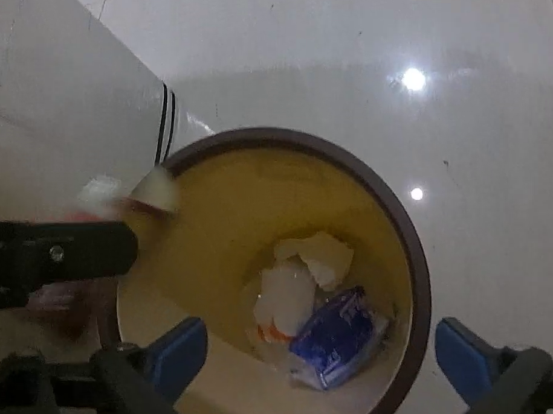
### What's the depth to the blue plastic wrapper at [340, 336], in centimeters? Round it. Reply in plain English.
Along the camera's viewing axis, the blue plastic wrapper at [340, 336] is 51 cm out.

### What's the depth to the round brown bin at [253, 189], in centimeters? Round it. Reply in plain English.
Along the camera's viewing axis, the round brown bin at [253, 189] is 40 cm out.

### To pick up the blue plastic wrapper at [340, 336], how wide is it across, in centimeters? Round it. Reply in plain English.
Side to side, the width of the blue plastic wrapper at [340, 336] is about 8 cm.

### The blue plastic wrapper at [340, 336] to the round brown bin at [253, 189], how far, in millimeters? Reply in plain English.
Between the blue plastic wrapper at [340, 336] and the round brown bin at [253, 189], the distance is 209 mm.

